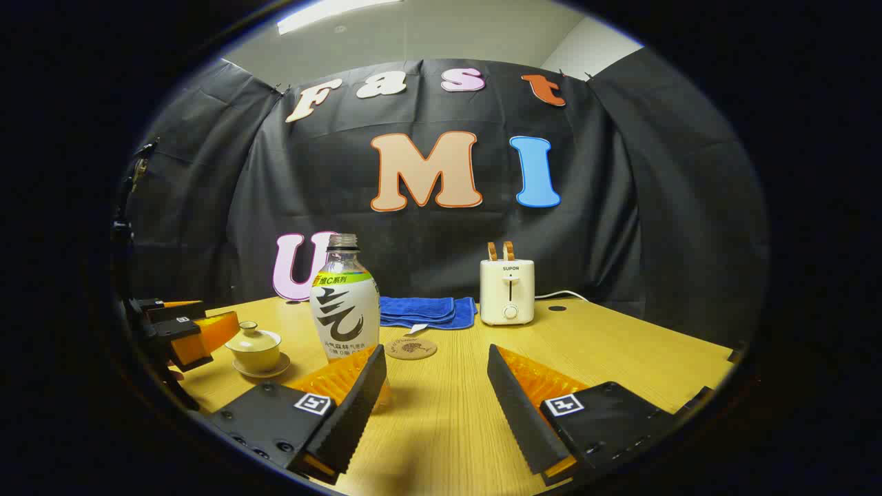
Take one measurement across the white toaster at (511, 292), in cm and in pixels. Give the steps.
Actual span ≈ 12.0 cm
Edges: (479, 292), (534, 292)
Span in pixels = 534 - 479 = 55 px
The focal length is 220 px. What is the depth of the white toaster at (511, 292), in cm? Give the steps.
Depth = focal length × actual span / span in pixels = 220 × 12.0 / 55 = 48.0 cm
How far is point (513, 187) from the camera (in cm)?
66.8
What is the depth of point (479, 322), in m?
0.50
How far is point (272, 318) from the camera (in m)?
0.46
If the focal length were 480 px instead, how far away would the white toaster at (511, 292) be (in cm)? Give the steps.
Depth = focal length × actual span / span in pixels = 480 × 12.0 / 55 = 104.7 cm
